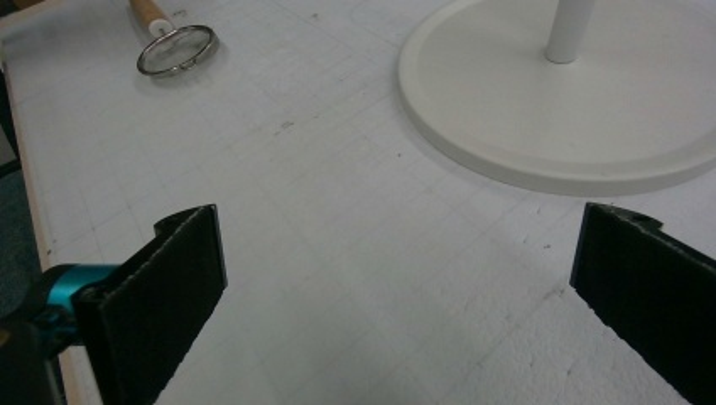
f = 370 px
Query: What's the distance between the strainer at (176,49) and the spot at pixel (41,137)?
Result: 13.2 cm
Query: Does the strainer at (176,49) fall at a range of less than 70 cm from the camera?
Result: yes
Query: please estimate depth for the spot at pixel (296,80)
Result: 28.2 cm
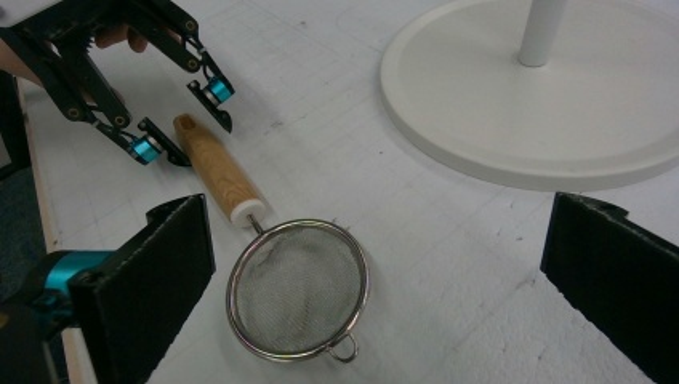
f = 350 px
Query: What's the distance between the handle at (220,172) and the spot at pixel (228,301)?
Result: 8.0 cm
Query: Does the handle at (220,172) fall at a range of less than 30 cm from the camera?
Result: yes
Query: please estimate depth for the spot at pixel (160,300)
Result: 7.0 cm
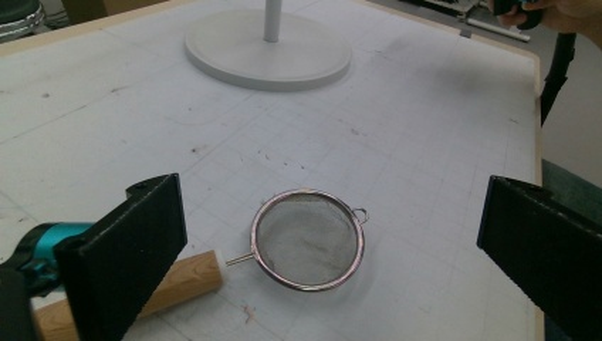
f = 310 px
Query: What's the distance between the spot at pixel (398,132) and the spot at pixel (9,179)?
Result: 31.6 cm
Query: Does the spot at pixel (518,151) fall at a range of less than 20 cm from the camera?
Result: no
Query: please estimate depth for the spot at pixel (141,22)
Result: 41.1 cm
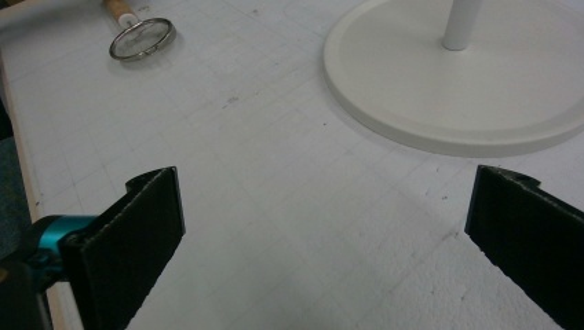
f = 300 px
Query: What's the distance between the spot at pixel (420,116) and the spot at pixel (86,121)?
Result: 27.5 cm
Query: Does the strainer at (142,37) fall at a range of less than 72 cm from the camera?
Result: yes
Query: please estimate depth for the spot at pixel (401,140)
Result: 19.9 cm
